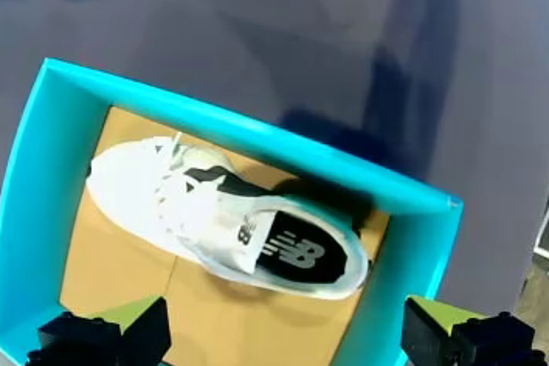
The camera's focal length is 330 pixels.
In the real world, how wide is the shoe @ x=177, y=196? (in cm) 8.0 cm.
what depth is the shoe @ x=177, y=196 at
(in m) 0.269 m.
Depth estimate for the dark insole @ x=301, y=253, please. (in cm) 30.4 cm.
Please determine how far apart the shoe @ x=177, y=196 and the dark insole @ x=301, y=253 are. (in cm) 12.6 cm.
